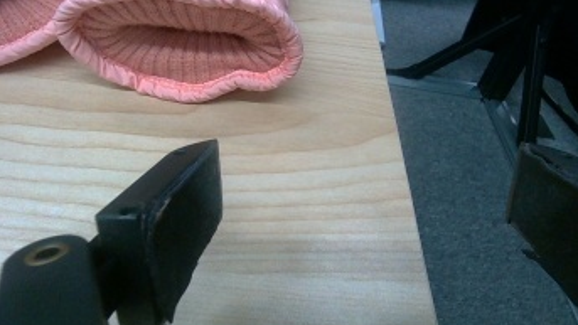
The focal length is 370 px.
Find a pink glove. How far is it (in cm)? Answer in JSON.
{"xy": [176, 22], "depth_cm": 15.2}
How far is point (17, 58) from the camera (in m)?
0.162
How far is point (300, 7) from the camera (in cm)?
25.9
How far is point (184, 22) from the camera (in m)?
0.151
